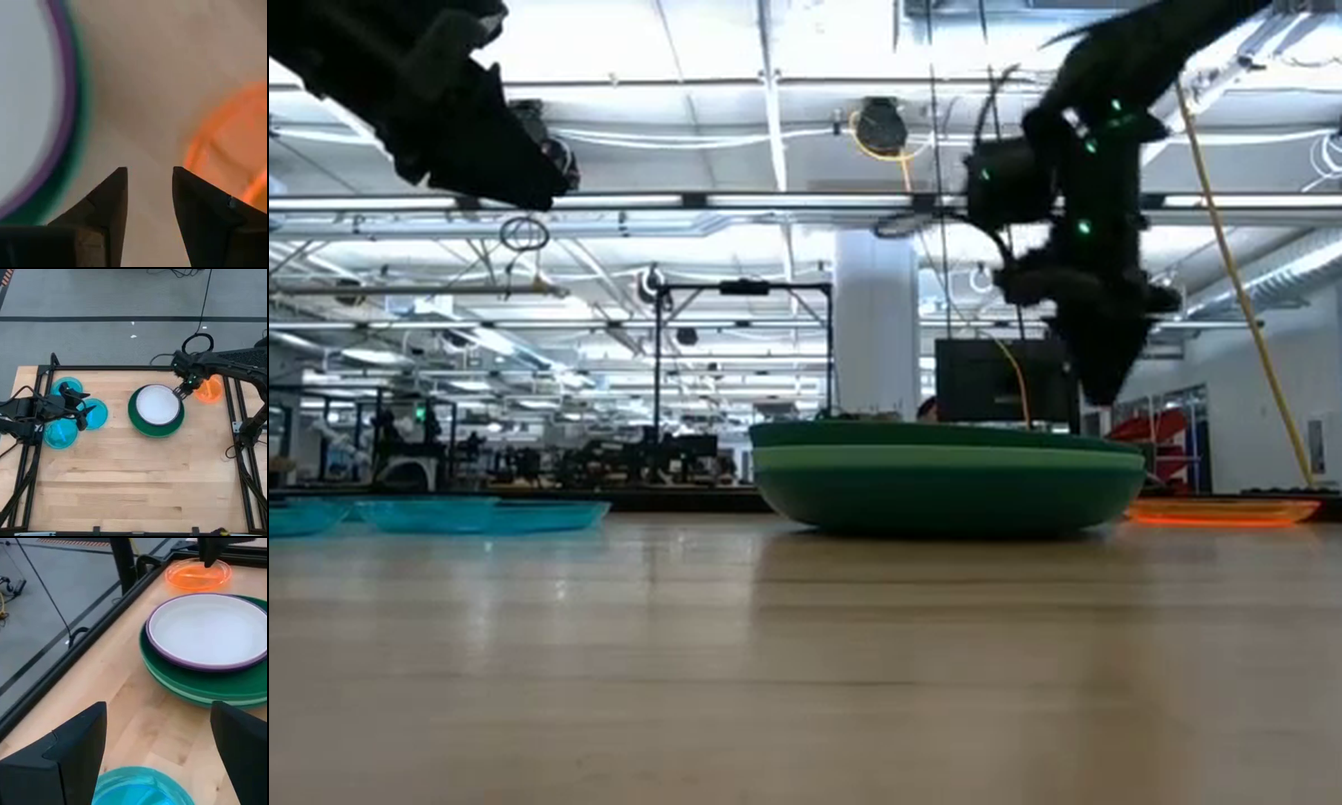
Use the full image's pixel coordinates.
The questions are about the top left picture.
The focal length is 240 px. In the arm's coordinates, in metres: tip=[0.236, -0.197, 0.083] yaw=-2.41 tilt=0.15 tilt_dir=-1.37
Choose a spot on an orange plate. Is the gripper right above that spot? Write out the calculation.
Orange plate: pixel (265, 160)
Where the gripper would land: (129, 131)
Gap right in the picture ≈ 0.125 m
Gap up in the picture ≈ -0.029 m
Picture right, in the arm's axes = (cos(yaw), sin(yaw)) = (cos(-2.41), sin(-2.41)) = (-0.744, -0.668)
Picture up, in the arm's axes = (-sin(yaw), cos(yaw)) = (0.668, -0.744)
Move = gap right · picture right + gap up · picture up = 0.125 · (-0.744, -0.668) + (-0.029) · (0.668, -0.744) = (-0.112, -0.062) m
Target = tip + move = (0.236, -0.197) + (-0.112, -0.062) = (0.124, -0.259) m
Distance to move = √((-0.112)² + (-0.062)²) = 0.128 m
Lined up (within 0.02 m)? 0.128 ≥ 0.02, so no
